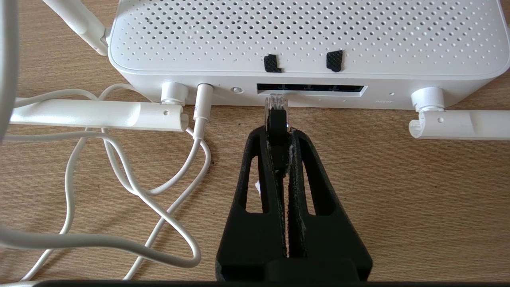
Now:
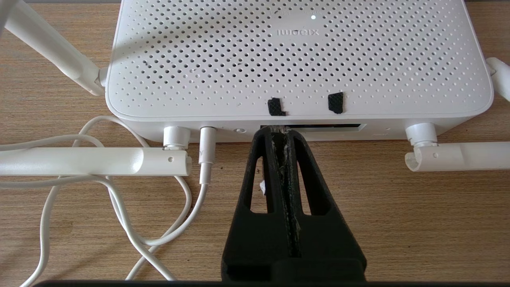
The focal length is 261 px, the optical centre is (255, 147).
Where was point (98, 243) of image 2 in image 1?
[125, 203]
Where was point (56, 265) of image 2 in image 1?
[88, 225]
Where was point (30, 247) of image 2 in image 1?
[62, 210]
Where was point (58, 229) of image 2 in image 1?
[86, 192]
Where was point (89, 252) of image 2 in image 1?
[116, 212]
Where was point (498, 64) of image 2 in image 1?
out of view
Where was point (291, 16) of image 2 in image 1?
out of view
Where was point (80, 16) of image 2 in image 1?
out of view
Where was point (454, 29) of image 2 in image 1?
out of view
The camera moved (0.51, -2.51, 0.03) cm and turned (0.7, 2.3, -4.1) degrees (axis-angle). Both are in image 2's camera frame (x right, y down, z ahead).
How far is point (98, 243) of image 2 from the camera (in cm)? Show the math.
Same point in image 1: (125, 203)
Lens distortion: small
With the camera's turn undone = (125, 203) rotated by (-0.7, -2.3, 4.1) degrees = (107, 198)
Shift in y = 198 - 243 = -45 px
Pixels from centre = 198 - 147 = 51 px
Depth = (focal length * move down - pixels from centre * move ahead) / shift = (261 * (-2.51) - 51 * 0.03) / (-45) = (-655.11 - 1.53) / (-45) = -656.64 / (-45) = 14.6 cm
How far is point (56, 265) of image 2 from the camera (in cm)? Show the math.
Same point in image 1: (88, 225)
Lens distortion: small
With the camera's turn undone = (88, 225) rotated by (-0.7, -2.3, 4.1) degrees = (67, 218)
Shift in y = 218 - 265 = -47 px
Pixels from centre = 218 - 147 = 71 px
Depth = (focal length * move down - pixels from centre * move ahead) / shift = (261 * (-2.51) - 71 * 0.03) / (-47) = (-655.11 - 2.13) / (-47) = -657.24 / (-47) = 14.0 cm
